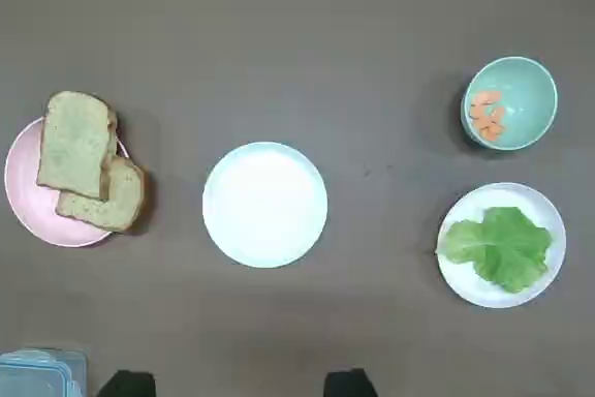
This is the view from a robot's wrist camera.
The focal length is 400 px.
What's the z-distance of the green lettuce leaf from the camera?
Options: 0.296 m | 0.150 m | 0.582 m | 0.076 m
0.582 m
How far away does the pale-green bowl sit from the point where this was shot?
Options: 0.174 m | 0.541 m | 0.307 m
0.541 m
